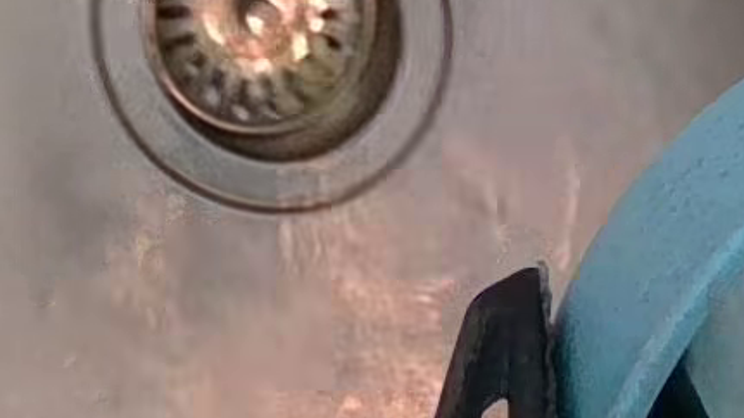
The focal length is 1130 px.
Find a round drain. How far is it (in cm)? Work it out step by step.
Position in the image: (270, 23)
Endpoints: (94, 28), (446, 28)
Size in pixels = 446 - 94 = 352 px
Actual size ≈ 11.4 cm
Distance from the camera = focal length × actual size / size in pixels = 1130 × 11.4 / 352 = 36.6 cm
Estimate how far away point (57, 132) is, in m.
0.349
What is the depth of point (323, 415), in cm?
39.4
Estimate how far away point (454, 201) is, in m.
0.395
